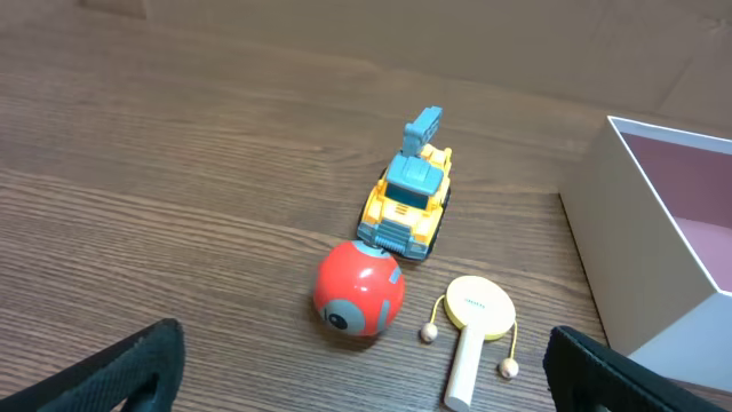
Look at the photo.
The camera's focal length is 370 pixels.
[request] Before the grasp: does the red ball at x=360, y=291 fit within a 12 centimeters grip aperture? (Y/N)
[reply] Y
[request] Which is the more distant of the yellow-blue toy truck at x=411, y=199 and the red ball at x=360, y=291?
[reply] The yellow-blue toy truck
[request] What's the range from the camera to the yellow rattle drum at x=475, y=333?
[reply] About 9.7 inches
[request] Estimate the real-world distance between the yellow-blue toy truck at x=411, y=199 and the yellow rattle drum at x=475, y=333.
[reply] About 4.0 inches
